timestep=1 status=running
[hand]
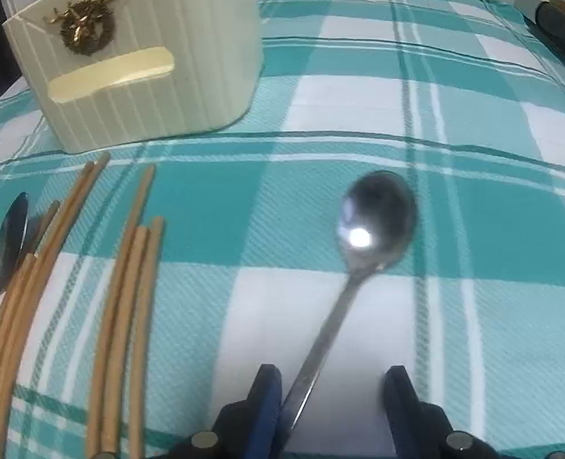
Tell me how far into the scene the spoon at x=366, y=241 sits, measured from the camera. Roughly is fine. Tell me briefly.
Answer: 5 inches, roughly.
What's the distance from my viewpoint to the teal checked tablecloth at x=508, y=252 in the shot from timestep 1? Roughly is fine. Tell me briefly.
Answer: Around 6 inches.
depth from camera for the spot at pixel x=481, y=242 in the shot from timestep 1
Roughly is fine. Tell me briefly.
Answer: It's about 6 inches away.
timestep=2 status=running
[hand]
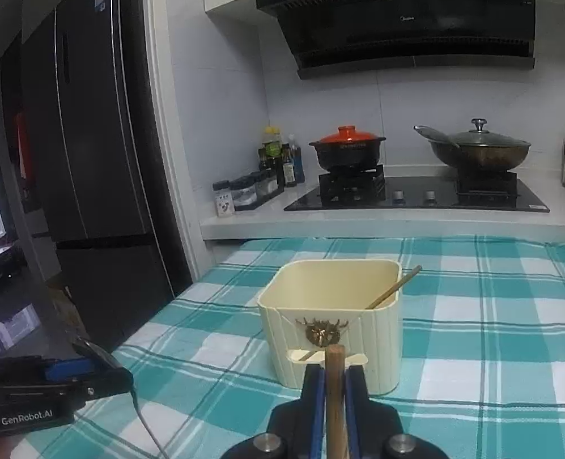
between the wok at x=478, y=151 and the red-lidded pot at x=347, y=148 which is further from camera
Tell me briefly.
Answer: It would be the red-lidded pot.
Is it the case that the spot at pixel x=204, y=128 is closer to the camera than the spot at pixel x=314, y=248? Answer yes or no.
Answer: No
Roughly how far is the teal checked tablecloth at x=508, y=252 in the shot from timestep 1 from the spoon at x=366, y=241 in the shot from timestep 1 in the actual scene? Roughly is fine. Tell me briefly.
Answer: About 3 inches.
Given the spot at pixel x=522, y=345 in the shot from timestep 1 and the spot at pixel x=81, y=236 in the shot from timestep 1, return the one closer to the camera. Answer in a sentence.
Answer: The spot at pixel x=522, y=345 in the shot from timestep 1 sits closer.
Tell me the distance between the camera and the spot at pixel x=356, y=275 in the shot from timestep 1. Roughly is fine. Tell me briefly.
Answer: Around 6 inches.
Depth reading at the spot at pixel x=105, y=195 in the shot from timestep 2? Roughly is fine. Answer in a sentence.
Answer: The spot at pixel x=105, y=195 in the shot from timestep 2 sits about 45 inches away.
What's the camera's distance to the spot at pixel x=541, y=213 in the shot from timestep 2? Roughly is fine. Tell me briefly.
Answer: 27 inches.
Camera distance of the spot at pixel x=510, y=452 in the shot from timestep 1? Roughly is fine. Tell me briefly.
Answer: Somewhere near 3 inches.
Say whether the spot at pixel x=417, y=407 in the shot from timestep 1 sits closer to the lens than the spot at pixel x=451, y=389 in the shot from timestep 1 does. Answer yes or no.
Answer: Yes
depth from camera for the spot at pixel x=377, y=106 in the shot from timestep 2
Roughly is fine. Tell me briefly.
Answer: About 50 inches from the camera.
